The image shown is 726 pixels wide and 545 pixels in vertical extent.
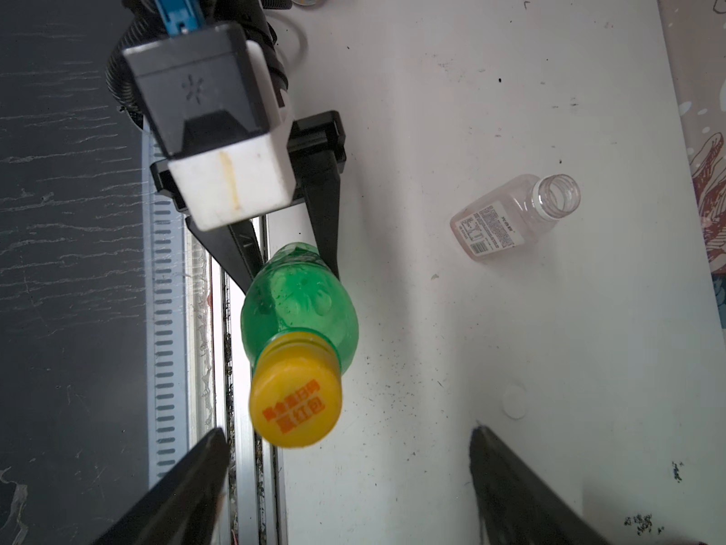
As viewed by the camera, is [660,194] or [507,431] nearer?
[507,431]

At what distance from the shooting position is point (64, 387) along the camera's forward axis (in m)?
0.312

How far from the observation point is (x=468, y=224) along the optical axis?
15.43 inches

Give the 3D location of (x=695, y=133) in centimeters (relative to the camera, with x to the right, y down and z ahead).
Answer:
(58.2, -22.7, 55.7)

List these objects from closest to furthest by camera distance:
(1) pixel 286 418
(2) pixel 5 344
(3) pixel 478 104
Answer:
(1) pixel 286 418 → (2) pixel 5 344 → (3) pixel 478 104

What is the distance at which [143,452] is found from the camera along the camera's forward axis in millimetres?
324

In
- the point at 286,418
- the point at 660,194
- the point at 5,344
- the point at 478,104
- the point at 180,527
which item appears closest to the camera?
the point at 180,527

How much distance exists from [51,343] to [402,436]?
0.410m

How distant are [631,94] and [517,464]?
0.693 metres

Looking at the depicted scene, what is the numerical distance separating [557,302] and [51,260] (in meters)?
0.643

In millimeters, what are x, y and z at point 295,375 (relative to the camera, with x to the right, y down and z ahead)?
(-21, 29, 93)

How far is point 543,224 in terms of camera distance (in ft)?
1.002

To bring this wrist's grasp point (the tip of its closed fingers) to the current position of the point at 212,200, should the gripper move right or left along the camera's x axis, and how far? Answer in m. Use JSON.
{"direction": "left", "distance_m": 0.045}

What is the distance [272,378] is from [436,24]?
0.543m

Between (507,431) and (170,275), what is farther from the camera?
(507,431)

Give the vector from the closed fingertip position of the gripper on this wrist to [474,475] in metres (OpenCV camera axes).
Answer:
(0.038, 0.008, 0.000)

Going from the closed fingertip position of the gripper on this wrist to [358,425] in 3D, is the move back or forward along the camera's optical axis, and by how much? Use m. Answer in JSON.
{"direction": "forward", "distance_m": 0.283}

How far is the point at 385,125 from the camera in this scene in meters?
0.424

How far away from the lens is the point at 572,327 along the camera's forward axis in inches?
18.12

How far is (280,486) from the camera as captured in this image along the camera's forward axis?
357 mm

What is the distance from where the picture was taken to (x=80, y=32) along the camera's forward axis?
0.344 meters

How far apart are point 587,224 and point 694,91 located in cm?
33.4

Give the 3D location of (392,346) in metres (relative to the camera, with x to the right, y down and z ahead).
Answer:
(0.037, 0.088, 0.398)

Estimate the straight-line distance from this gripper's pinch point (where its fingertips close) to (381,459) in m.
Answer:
0.331

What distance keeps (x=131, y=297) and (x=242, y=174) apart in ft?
1.093

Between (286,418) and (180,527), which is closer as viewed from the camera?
(180,527)

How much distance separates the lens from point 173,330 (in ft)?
1.123
